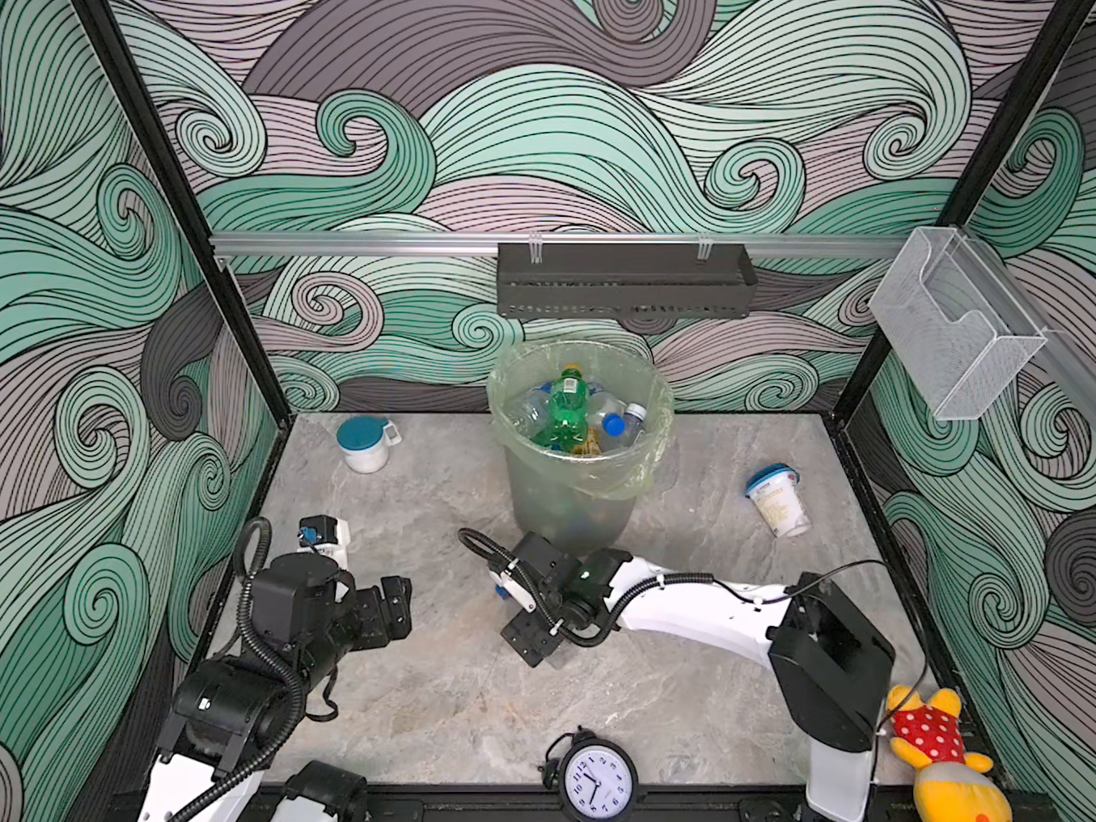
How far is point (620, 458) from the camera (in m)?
0.791
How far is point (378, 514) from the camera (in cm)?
107.9
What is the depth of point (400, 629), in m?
0.627
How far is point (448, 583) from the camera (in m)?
0.985
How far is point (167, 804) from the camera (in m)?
0.415
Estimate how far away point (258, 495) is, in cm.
116.8
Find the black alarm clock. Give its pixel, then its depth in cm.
(594, 781), 76.6 cm
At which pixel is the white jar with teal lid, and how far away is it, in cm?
(365, 441), 108.4 cm
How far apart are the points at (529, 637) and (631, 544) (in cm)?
33.1
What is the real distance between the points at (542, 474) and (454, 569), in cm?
25.7
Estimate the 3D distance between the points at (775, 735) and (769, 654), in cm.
45.4
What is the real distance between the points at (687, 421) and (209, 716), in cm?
100.4
